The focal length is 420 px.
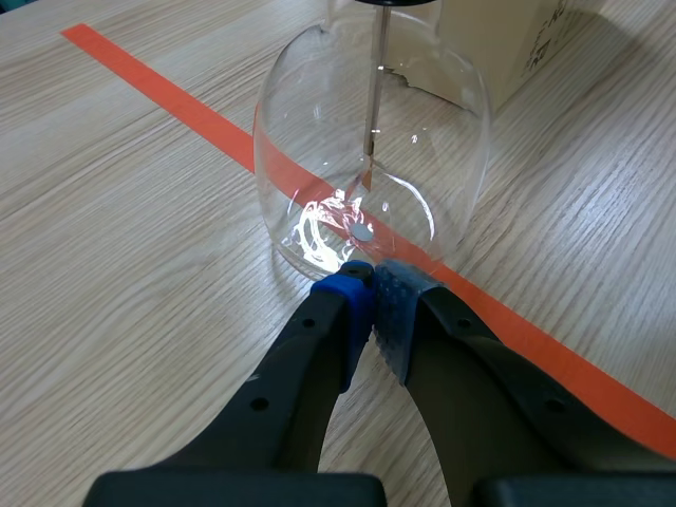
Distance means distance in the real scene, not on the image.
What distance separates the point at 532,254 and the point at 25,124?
1.004 ft

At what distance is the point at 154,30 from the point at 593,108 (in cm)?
31.9

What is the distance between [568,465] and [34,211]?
257mm

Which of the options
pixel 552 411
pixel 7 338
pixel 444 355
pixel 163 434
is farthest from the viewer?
pixel 7 338

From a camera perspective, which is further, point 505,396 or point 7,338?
point 7,338

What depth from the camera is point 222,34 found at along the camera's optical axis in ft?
1.022

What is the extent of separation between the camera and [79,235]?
208mm

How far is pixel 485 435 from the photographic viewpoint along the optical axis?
3.08 inches

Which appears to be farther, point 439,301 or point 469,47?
point 469,47

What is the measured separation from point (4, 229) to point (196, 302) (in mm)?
115

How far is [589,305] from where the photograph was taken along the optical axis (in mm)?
187

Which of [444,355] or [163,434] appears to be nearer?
[444,355]

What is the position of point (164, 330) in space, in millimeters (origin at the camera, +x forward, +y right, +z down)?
(180, -77, 30)

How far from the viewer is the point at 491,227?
0.211 m

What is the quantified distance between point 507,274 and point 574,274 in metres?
0.032

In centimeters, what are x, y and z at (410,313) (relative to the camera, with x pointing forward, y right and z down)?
(10.8, 1.8, 1.3)

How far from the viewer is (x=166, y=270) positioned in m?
0.196

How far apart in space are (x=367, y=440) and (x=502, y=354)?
3.65 inches

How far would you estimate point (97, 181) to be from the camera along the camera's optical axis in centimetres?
22.9

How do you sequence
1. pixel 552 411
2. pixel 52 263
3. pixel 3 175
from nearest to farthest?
1. pixel 552 411
2. pixel 52 263
3. pixel 3 175

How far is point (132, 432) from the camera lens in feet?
0.518

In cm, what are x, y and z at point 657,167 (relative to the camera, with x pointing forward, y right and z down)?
(23.4, 18.0, -5.4)

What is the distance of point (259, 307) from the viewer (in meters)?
0.186
